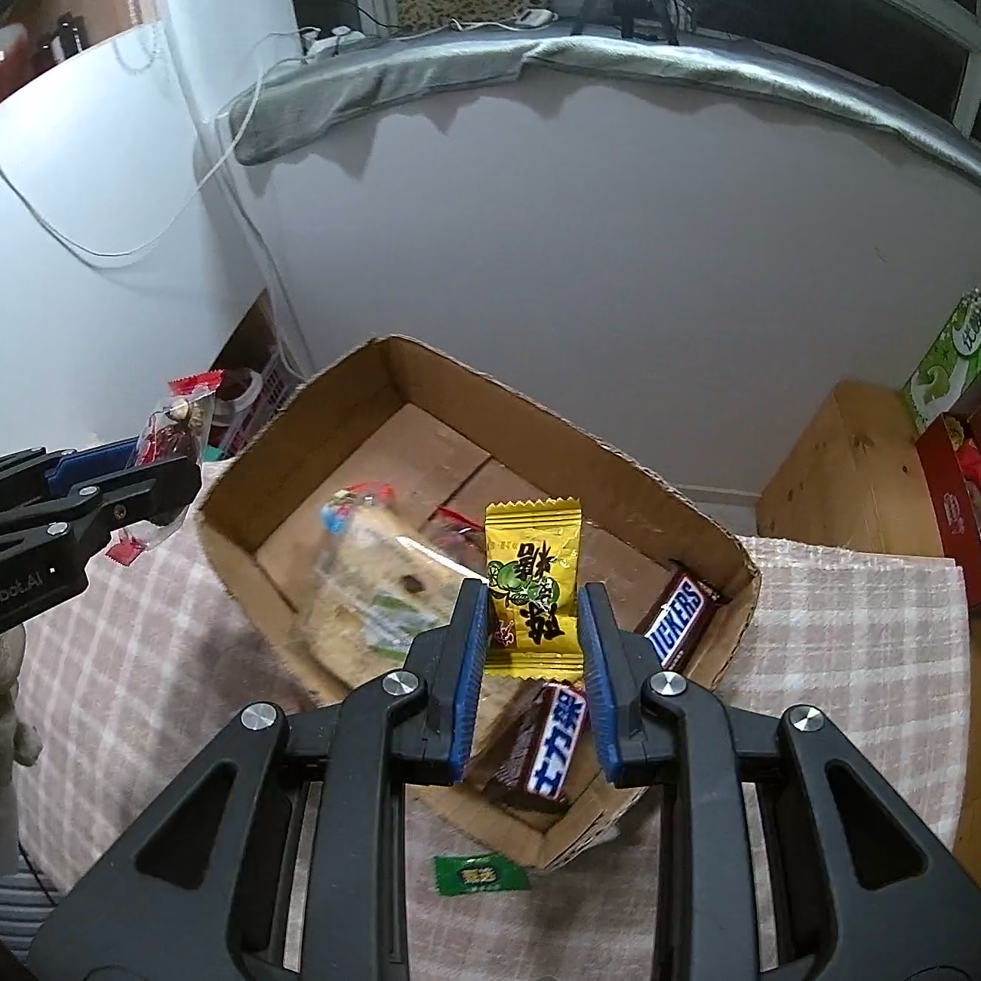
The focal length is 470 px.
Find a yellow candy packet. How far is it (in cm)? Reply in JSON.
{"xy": [530, 536], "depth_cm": 12.2}
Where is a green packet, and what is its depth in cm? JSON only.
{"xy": [476, 873], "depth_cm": 16.7}
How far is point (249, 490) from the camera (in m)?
0.243
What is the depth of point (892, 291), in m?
0.470
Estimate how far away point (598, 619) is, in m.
0.100
